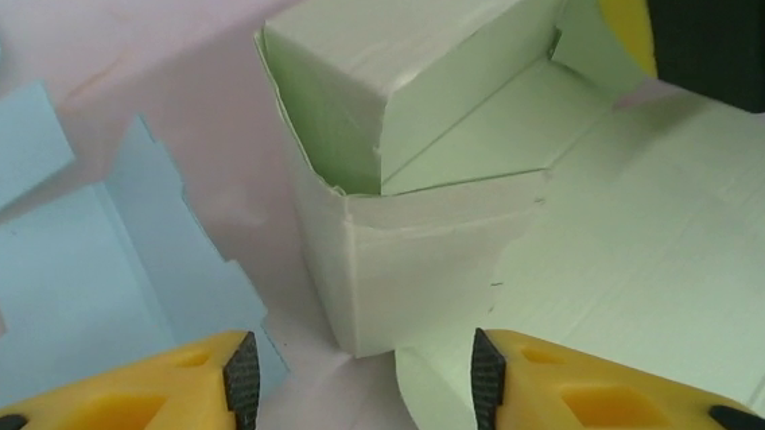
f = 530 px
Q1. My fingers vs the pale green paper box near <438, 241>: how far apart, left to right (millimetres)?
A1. 15 right

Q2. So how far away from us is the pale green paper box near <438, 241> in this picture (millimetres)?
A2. 113

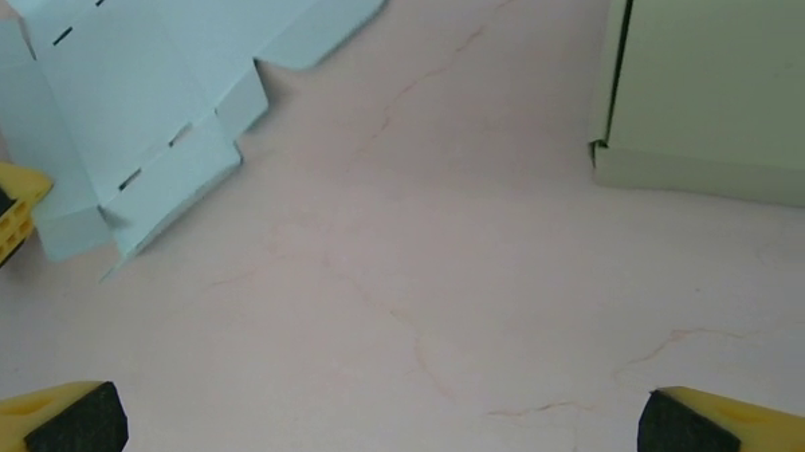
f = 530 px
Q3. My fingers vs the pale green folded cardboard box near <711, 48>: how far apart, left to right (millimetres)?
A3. 116 right

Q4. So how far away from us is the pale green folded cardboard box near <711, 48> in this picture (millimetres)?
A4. 183

